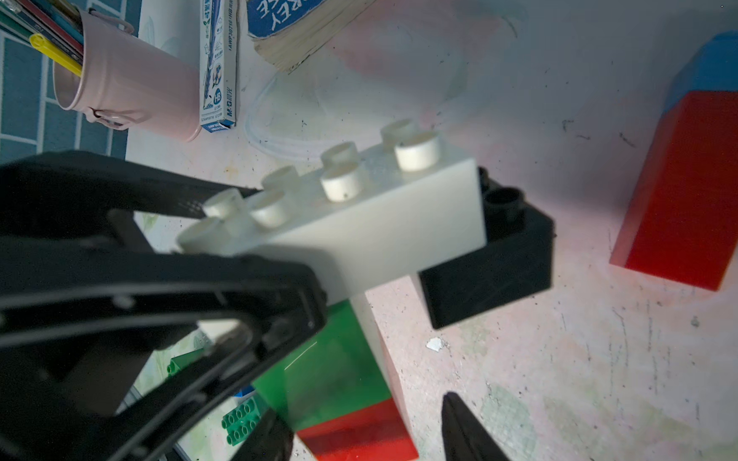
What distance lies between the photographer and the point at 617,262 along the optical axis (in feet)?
0.513

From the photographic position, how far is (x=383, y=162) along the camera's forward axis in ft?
0.231

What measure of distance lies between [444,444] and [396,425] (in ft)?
0.052

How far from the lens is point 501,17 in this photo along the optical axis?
0.202 metres

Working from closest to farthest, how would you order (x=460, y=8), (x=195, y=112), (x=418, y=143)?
(x=418, y=143) → (x=460, y=8) → (x=195, y=112)

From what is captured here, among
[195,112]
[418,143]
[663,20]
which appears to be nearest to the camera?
[418,143]

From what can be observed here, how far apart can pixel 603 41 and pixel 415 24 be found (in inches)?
4.92

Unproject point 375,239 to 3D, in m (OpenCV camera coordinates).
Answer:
(0.001, 0.002, 0.064)

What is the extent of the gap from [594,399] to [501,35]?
0.735 ft

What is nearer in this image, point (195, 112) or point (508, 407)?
point (508, 407)

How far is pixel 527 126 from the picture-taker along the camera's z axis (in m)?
0.193

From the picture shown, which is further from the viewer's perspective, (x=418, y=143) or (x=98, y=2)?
(x=98, y=2)

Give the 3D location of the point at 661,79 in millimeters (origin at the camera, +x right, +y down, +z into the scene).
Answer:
(159, -77, 164)

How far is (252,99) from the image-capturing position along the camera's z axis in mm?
320

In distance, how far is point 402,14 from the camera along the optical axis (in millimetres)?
238

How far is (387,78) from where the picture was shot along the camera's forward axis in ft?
0.794

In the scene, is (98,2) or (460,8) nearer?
(460,8)

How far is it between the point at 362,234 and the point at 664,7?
0.222m

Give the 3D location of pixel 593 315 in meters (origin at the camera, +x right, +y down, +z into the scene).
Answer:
(0.134, 0.048, 0.172)

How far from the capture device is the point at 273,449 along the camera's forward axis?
74 millimetres

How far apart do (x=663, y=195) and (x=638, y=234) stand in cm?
1.9

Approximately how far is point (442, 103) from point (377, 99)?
57 millimetres

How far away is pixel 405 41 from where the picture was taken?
0.235 m
